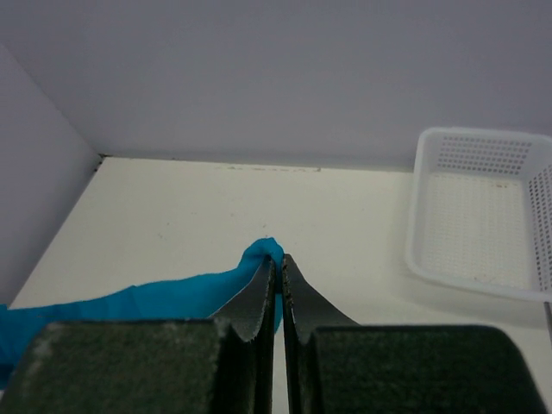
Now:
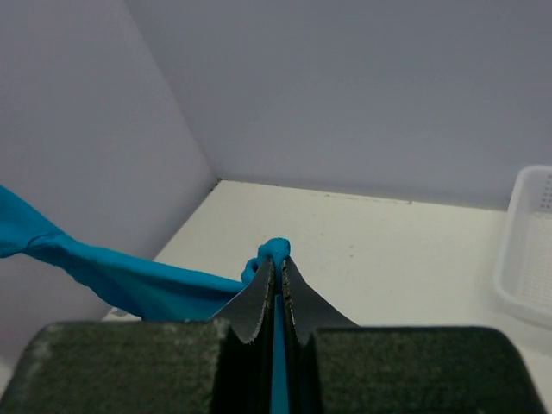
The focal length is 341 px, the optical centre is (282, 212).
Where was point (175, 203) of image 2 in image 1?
[51, 194]
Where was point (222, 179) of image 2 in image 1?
[107, 156]
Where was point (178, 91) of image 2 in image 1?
[21, 50]
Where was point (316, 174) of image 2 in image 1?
[218, 145]
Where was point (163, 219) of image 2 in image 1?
[38, 216]
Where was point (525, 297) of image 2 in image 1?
[430, 258]
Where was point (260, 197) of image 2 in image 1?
[156, 176]
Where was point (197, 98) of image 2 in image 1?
[52, 60]
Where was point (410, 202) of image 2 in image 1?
[318, 169]
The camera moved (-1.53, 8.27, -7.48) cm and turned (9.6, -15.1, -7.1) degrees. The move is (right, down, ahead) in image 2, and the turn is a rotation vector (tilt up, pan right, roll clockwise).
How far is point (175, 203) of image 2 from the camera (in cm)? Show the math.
In image 1: (51, 194)
Lens distortion: small
With the camera's turn undone = (51, 194) rotated by (-9.6, 15.1, 7.1) degrees = (165, 230)
Disparity in y = 230 - 203 = 27 px
Pixels from centre = 230 - 212 = 18 px
Depth = (focal length * move down - pixels from centre * move ahead) / disparity = (341 * 8.27 - 18 * (-7.48)) / 27 = (2820.07 - (-134.64)) / 27 = 2954.71 / 27 = 109.4 cm
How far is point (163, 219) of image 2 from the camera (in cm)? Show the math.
In image 1: (38, 216)
Lens distortion: small
With the camera's turn undone = (38, 216) rotated by (-9.6, 15.1, 7.1) degrees = (151, 248)
Disparity in y = 248 - 219 = 29 px
Pixels from centre = 248 - 212 = 36 px
Depth = (focal length * move down - pixels from centre * move ahead) / disparity = (341 * 8.27 - 36 * (-7.48)) / 29 = (2820.07 - (-269.28)) / 29 = 3089.35 / 29 = 106.5 cm
